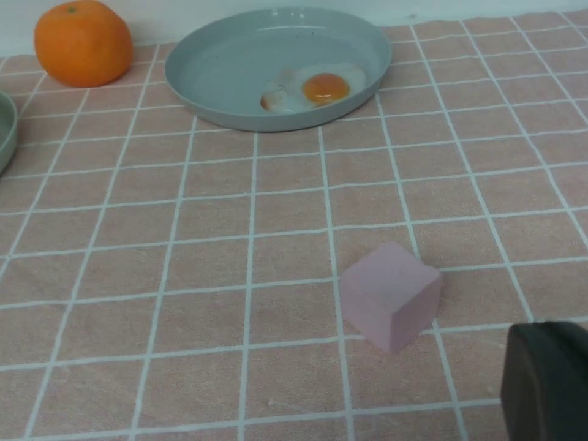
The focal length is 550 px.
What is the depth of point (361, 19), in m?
0.491
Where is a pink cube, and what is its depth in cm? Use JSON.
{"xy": [388, 294], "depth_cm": 25.0}
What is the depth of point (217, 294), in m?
0.302
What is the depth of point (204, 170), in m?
0.384
